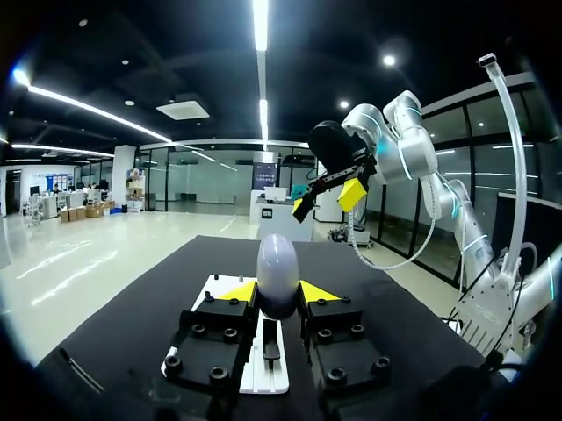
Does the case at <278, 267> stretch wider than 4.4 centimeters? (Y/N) N
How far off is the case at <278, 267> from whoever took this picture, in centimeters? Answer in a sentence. In camera coordinates, the case at <278, 267> has a depth of 10 centimeters.
